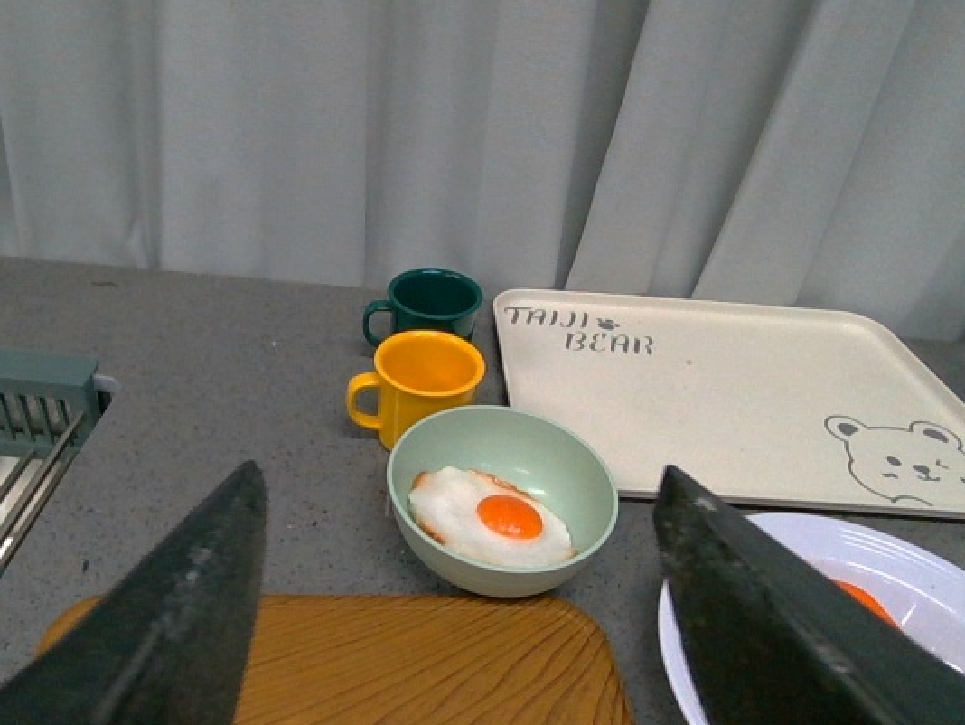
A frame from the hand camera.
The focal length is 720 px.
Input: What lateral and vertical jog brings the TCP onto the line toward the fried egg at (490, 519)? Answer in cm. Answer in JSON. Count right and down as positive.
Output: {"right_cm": 5.4, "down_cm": 23.7}
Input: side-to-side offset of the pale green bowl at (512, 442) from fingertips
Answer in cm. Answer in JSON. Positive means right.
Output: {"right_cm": 7.4}
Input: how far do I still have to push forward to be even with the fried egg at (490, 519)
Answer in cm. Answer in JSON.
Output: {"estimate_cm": 24.8}
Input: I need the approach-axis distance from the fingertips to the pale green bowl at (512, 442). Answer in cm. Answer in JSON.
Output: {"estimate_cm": 30.5}
